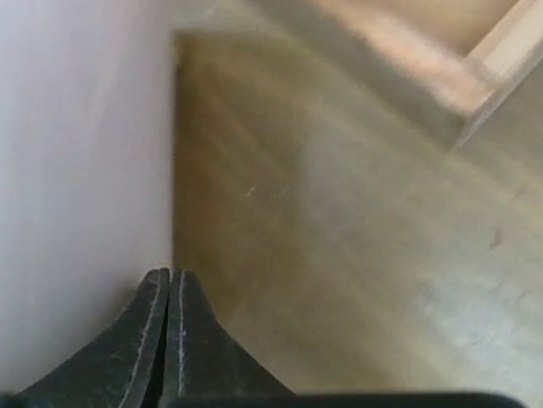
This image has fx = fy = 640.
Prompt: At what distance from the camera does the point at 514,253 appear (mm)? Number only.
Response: 262

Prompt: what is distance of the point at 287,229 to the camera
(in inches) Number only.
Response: 10.9

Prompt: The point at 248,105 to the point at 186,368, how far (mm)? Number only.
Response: 210

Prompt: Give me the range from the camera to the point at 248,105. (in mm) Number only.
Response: 287

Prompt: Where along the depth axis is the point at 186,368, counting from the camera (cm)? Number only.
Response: 8.8

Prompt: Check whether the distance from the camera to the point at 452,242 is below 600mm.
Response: Yes.

